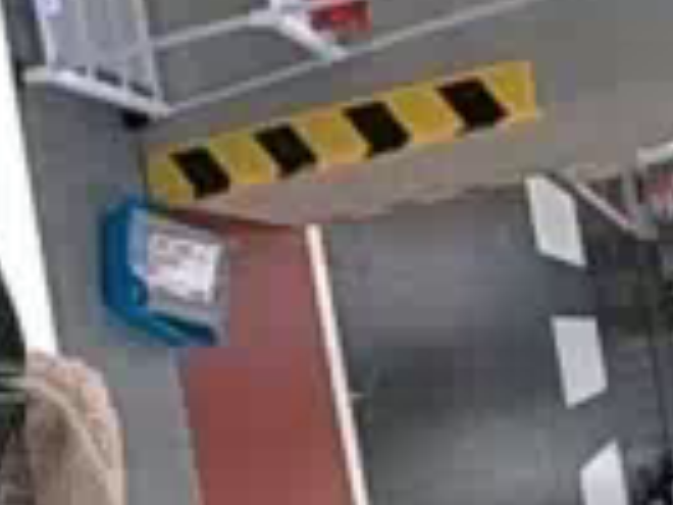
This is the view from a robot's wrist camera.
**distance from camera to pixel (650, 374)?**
11.0 metres.

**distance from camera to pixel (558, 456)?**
6.0 metres.

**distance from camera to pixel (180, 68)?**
2.3 metres.

